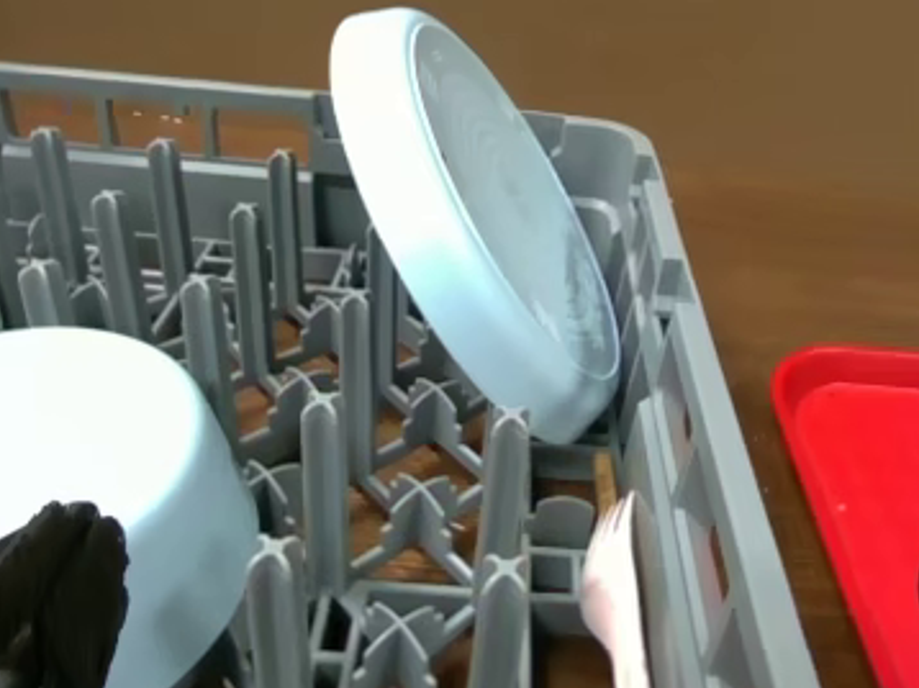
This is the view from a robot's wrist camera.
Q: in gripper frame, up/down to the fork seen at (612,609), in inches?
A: down by 5.2
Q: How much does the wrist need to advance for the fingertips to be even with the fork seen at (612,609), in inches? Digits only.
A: 4.1
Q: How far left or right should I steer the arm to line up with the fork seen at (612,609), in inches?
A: right by 1.0
